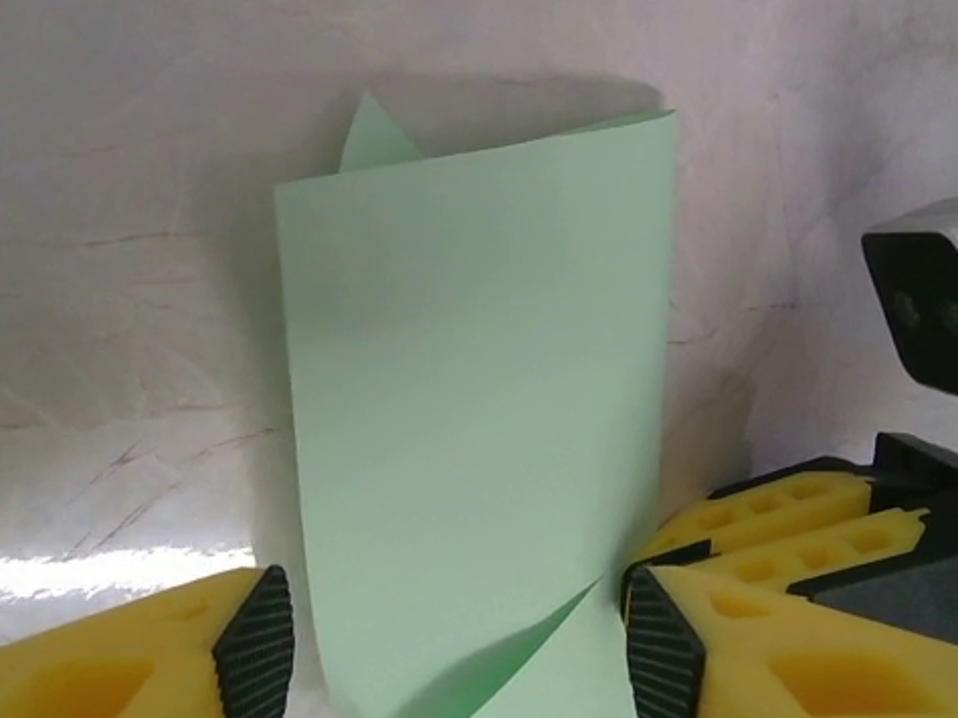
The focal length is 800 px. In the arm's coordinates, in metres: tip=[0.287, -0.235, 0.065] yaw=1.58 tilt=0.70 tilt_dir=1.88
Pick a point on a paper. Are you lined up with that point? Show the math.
Paper: pixel (477, 296)
Going straight down, the gripper lands at: (273, 468)
Error right in the image ≈ 0.039 m
Error up in the image ≈ 0.023 m
Image right, in the arm's axes = (cos(yaw), sin(yaw)) = (cos(1.58), sin(1.58)) = (-0.009, 1.000)
Image up, in the arm's axes = (-sin(yaw), cos(yaw)) = (-1.000, -0.009)
Move = error right × image right + error up × image up = 0.039 × (-0.009, 1.000) + 0.023 × (-1.000, -0.009) = (-0.023, 0.039) m
Goal = tip + move = (0.287, -0.235) + (-0.023, 0.039) = (0.264, -0.196) m
Length of the move = √((-0.023)² + 0.039²) = 0.045 m
Lined up (within 0.02 m)? 0.045 ≥ 0.02, so no
